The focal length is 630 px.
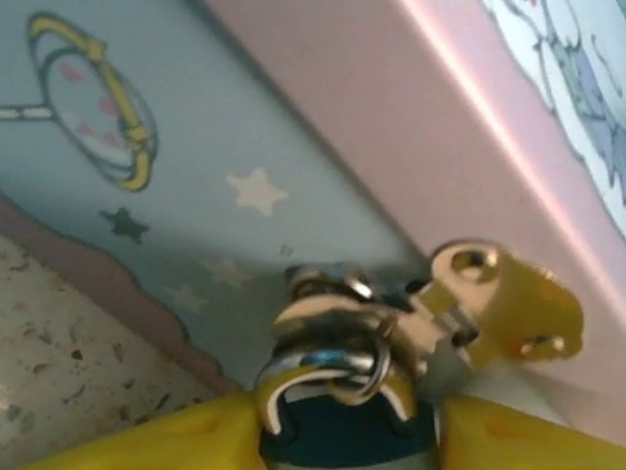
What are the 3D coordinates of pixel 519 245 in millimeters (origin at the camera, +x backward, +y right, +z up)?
(-60, 20, -1)

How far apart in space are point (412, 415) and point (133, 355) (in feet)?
0.157

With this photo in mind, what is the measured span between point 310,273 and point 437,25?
36mm

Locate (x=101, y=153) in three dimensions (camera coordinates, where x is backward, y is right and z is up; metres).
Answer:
(-0.072, -0.024, 0.009)

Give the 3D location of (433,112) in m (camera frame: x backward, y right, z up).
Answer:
(-0.052, 0.010, 0.010)

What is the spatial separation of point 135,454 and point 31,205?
3.5cm

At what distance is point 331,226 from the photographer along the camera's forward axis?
68mm

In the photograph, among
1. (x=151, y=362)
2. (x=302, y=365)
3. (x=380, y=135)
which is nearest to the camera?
(x=380, y=135)

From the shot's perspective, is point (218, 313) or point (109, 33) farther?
point (218, 313)

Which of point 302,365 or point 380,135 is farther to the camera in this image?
point 302,365

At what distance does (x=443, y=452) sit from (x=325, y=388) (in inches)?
0.73

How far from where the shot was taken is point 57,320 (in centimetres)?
9.7

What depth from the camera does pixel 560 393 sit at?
0.078 metres

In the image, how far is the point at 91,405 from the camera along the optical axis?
98 mm

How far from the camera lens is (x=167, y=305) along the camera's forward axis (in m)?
0.094

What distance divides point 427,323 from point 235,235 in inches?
0.97

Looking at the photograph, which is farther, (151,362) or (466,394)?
(151,362)

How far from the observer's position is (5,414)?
0.292 ft

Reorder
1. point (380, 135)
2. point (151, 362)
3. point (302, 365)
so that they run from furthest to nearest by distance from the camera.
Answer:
point (151, 362) → point (302, 365) → point (380, 135)

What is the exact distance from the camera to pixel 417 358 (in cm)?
8.1

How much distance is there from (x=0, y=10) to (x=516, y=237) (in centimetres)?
5.4

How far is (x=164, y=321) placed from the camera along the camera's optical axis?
0.323 ft

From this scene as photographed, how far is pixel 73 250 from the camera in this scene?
0.090 m
